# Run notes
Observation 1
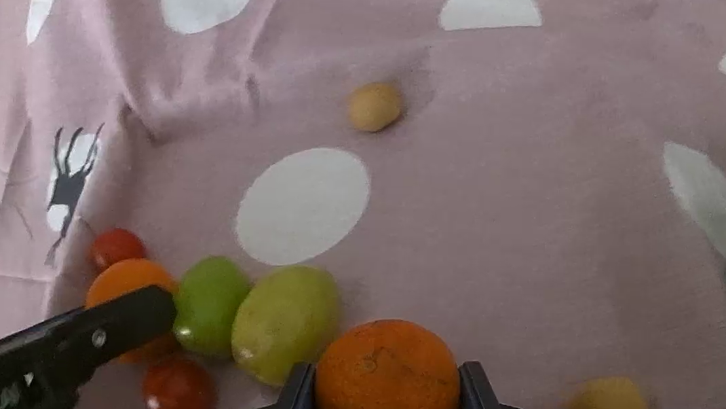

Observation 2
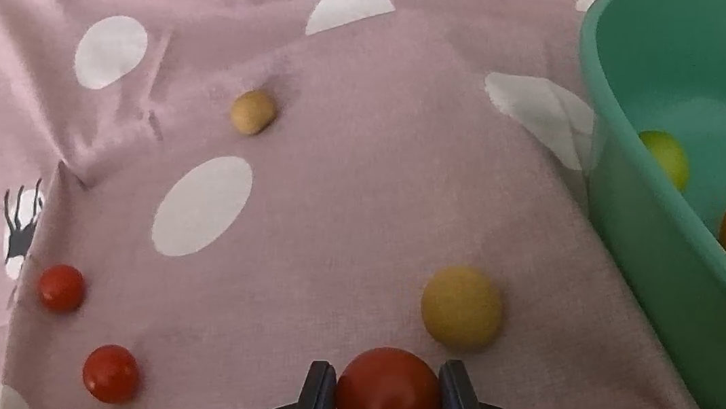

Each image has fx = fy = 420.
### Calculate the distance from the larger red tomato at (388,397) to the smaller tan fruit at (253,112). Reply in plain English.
Taking depth into account, the larger red tomato at (388,397) and the smaller tan fruit at (253,112) are 19.2 centimeters apart.

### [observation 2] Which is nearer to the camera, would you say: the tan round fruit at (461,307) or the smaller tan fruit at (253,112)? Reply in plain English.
Comparing how far the tan round fruit at (461,307) and the smaller tan fruit at (253,112) are from the camera, the nearer is the tan round fruit.

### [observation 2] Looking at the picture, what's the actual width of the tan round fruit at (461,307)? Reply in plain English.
The true width of the tan round fruit at (461,307) is 2.7 centimeters.

